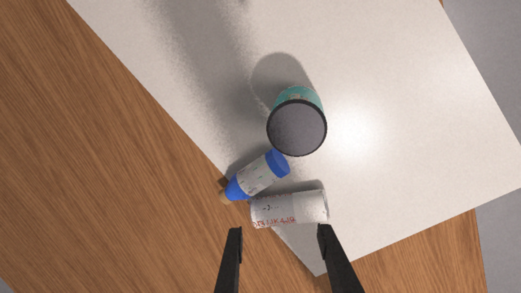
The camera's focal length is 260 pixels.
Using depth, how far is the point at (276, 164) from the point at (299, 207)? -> ~9 cm
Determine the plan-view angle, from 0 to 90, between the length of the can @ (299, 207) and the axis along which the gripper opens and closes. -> ~12°
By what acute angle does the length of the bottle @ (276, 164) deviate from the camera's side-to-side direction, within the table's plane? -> ~39°
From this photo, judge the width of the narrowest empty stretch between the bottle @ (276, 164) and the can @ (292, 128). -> ~4 cm
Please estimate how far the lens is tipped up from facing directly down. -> ~24°
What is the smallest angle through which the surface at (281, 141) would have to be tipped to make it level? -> ~0°
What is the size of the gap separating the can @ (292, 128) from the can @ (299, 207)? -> ~10 cm
